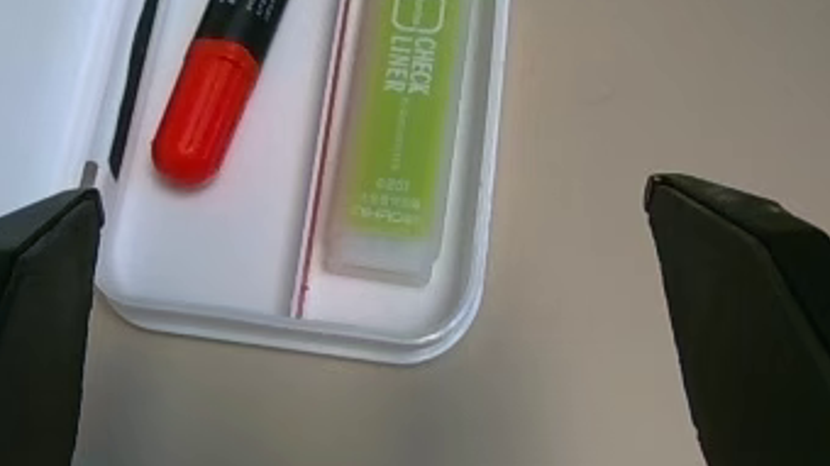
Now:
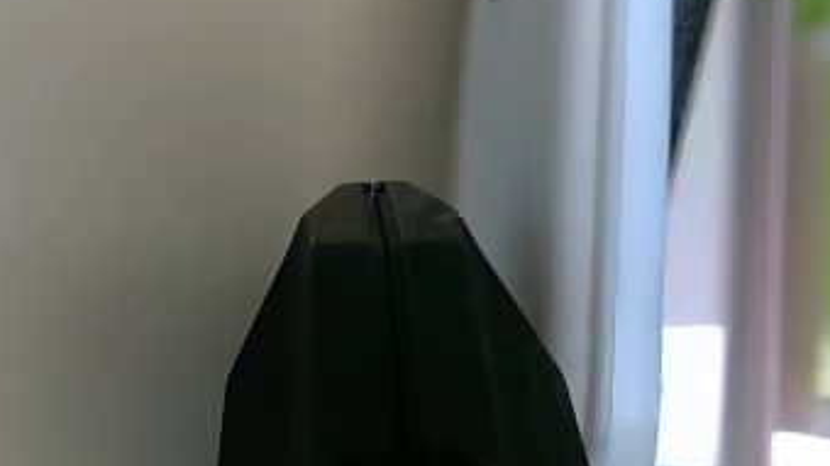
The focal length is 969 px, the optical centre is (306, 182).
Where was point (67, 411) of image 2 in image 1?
out of view
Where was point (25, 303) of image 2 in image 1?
out of view
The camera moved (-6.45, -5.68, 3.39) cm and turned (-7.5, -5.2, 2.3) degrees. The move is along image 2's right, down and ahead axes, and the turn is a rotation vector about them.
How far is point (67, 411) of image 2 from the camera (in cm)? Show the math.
In image 1: out of view, so can't triangulate
Estimated depth ≈ 19.6 cm
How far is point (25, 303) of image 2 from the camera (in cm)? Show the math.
In image 1: out of view, so can't triangulate
Estimated depth ≈ 20.2 cm
